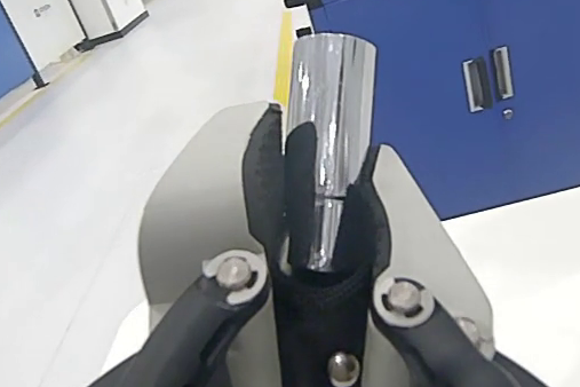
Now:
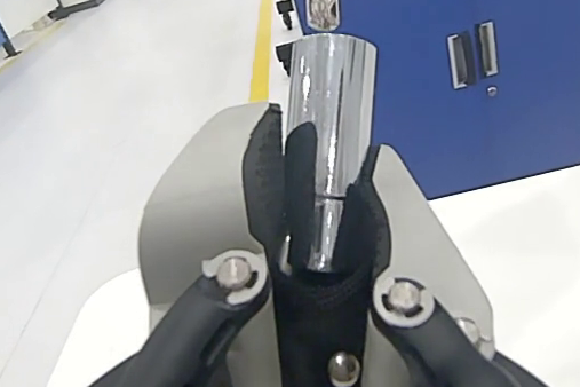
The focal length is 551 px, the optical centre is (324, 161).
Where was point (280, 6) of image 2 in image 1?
[299, 33]
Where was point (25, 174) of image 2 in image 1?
[55, 201]
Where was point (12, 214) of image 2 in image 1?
[42, 240]
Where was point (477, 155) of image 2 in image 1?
[496, 175]
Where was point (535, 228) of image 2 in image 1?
[549, 245]
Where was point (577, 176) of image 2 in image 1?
out of view
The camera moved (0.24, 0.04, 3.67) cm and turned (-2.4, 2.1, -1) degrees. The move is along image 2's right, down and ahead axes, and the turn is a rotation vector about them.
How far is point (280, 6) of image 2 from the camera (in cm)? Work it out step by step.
Same point in image 1: (299, 33)
Lens distortion: small
Corrected for the turn = (299, 33) rotated by (2.4, -2.1, 1) degrees = (281, 7)
Shift in x = 281 - 280 = 1 px, too small to triangulate
Estimated depth ≈ 352.4 cm
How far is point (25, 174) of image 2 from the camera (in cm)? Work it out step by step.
Same point in image 1: (55, 201)
Lens distortion: small
Corrected for the turn = (55, 201) rotated by (2.4, -2.1, 1) degrees = (30, 173)
Shift in x = 30 - 25 = 5 px, too small to triangulate
Estimated depth ≈ 254.0 cm
